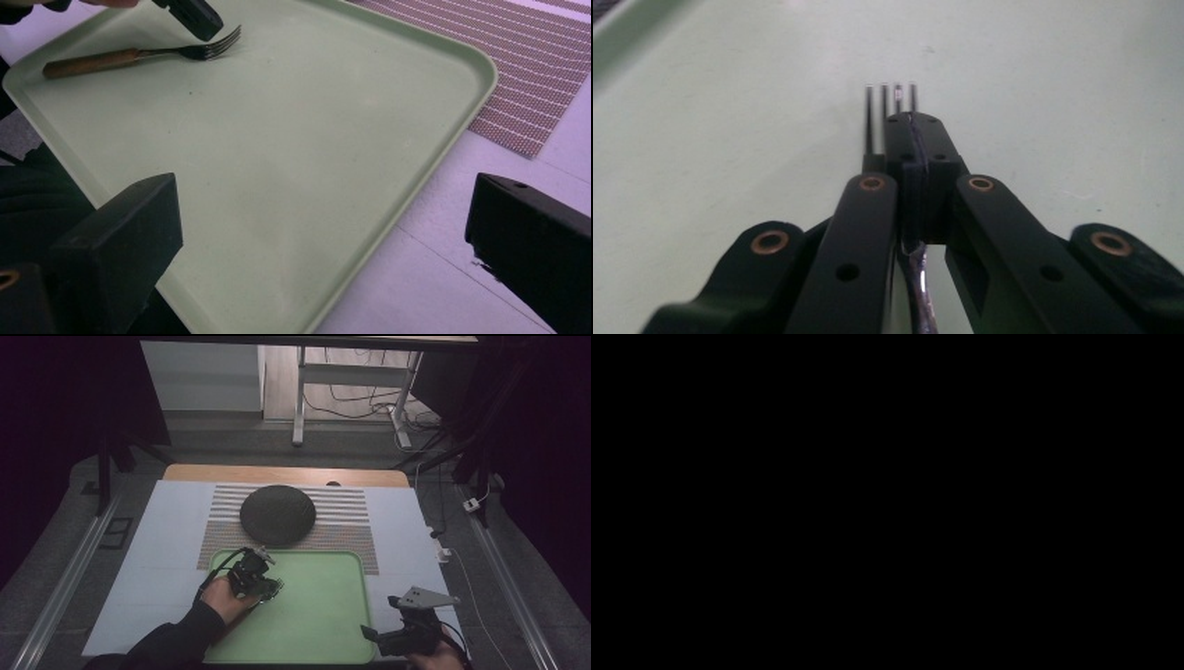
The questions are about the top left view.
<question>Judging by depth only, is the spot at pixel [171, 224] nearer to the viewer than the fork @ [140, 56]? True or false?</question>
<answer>True</answer>
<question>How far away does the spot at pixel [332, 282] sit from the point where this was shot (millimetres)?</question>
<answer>About 166mm</answer>
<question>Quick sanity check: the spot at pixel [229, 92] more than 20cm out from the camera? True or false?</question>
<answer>True</answer>
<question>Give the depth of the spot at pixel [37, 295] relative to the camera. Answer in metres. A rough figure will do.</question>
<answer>About 0.05m</answer>
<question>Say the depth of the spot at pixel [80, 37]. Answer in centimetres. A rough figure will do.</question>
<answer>About 33cm</answer>
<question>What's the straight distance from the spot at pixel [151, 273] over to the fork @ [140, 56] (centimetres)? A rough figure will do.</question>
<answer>About 28cm</answer>
